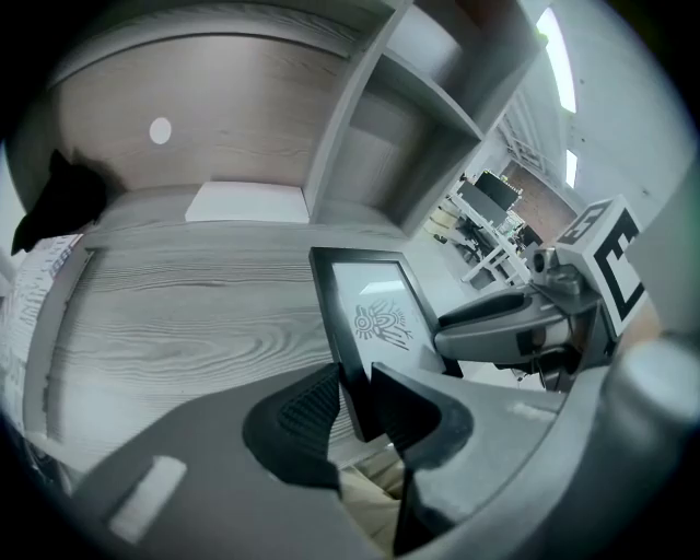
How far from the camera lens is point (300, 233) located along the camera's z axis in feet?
0.820

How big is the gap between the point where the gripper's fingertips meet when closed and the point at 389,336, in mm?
37

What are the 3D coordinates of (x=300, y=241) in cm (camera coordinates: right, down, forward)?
(-7.9, -6.3, 24.0)

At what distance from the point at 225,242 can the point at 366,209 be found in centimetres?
32.7

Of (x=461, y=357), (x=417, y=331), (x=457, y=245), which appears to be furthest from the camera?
(x=457, y=245)

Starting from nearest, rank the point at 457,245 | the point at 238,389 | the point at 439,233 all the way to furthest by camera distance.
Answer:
1. the point at 238,389
2. the point at 439,233
3. the point at 457,245

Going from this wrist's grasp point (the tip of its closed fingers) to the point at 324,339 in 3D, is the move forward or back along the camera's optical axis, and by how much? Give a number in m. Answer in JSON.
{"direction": "forward", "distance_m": 0.057}

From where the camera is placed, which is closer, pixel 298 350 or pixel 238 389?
pixel 238 389

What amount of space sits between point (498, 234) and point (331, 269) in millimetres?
2312

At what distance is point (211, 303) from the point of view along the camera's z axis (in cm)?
13.9

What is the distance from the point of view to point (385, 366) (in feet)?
0.338

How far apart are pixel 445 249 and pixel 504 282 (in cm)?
228.5

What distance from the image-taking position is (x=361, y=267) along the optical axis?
158 mm

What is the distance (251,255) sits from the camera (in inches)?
7.51

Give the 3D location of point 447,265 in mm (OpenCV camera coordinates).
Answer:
(1370, -246, 2169)

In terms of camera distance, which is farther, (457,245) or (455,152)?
(457,245)

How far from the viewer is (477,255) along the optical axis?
108.35 inches

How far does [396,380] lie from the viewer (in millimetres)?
80

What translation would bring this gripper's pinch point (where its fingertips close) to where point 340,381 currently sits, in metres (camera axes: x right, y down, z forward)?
(-0.017, 0.021, 0.002)

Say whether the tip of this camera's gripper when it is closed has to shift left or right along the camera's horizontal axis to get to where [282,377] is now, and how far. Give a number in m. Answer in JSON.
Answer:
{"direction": "left", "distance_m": 0.047}

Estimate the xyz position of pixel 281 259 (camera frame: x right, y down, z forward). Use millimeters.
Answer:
(-93, -30, 206)

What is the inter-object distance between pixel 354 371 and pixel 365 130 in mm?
404

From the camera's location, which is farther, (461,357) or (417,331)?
(417,331)

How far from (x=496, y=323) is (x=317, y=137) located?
38.7 centimetres

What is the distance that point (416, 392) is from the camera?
6.2 centimetres

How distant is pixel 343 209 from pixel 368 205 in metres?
0.105

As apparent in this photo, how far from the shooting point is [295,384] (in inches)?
2.93
